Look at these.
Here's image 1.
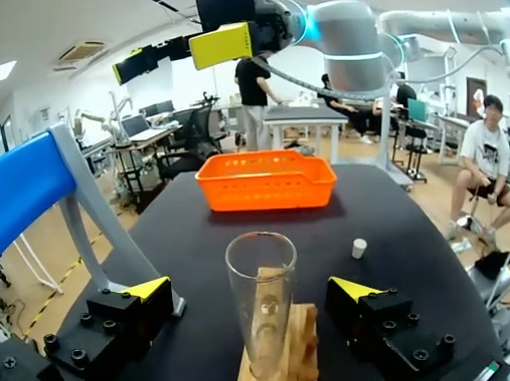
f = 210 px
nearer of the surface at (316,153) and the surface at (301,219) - the surface at (301,219)
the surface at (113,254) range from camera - 1.2 feet
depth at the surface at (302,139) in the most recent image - 12.2 feet
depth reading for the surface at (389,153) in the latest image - 10.0 feet
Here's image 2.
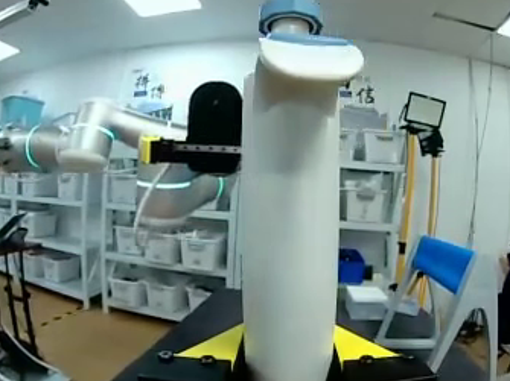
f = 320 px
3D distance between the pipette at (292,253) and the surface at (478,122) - 10.5 feet
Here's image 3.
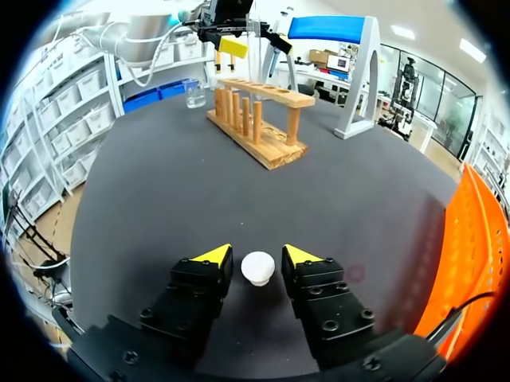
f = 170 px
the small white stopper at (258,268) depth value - 0.3 feet
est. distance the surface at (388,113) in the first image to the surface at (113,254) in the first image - 8.2 feet
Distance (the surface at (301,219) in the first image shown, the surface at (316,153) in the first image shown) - 8.0 feet
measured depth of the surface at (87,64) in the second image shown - 10.7 feet
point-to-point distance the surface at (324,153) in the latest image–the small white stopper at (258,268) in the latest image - 0.7 feet
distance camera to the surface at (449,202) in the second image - 8.1 feet
